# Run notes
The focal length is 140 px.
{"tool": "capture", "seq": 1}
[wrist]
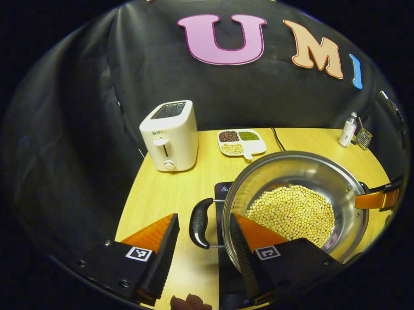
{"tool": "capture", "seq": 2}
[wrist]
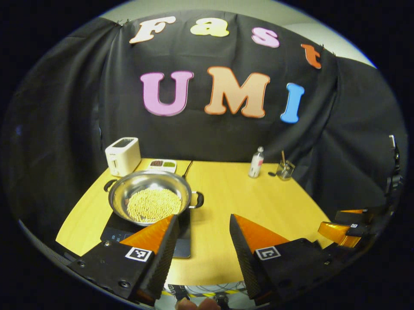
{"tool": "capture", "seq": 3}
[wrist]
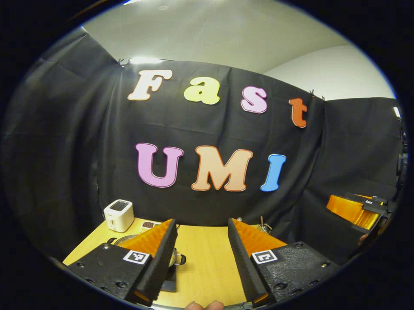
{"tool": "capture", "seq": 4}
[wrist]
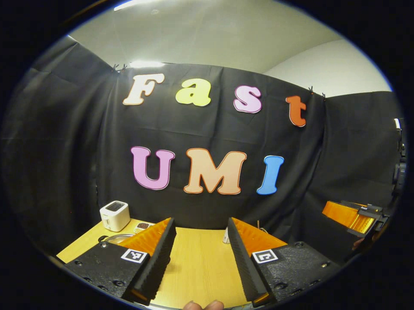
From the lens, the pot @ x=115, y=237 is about 20 inches away.
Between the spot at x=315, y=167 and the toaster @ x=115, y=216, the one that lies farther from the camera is the spot at x=315, y=167.
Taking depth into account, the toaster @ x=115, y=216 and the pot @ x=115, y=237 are 6 inches apart.
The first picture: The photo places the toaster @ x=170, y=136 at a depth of 12 inches.
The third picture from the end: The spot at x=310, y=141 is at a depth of 30 inches.
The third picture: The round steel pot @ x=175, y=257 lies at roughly 19 inches from the camera.
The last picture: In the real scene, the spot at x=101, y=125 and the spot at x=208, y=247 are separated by 49 inches, point to point.
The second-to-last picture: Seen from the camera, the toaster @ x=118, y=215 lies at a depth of 23 inches.
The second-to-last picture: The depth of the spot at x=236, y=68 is 35 inches.
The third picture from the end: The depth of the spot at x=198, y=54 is 23 inches.
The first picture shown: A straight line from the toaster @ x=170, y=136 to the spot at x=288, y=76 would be 20 inches long.
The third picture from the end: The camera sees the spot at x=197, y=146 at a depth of 33 inches.
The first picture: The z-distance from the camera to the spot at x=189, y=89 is 18 inches.
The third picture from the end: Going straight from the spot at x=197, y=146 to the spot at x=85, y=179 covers 33 inches.
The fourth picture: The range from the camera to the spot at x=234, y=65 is 89 inches.
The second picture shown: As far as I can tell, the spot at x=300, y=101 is 26 inches from the camera.
